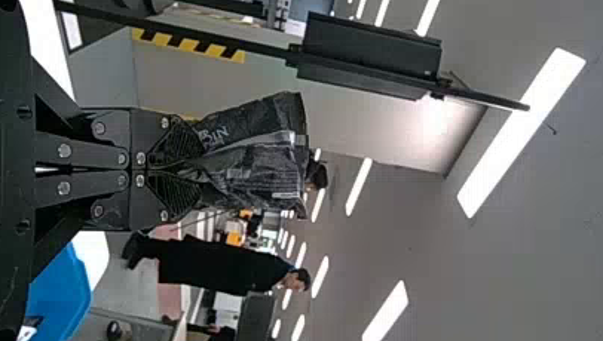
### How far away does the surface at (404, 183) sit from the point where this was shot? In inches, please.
It's roughly 143.8 in from the lens.

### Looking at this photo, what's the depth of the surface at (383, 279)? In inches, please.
Somewhere near 143.0 in.

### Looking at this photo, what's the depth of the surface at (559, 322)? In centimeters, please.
Approximately 159.8 cm.

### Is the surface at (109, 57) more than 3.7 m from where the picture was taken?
no

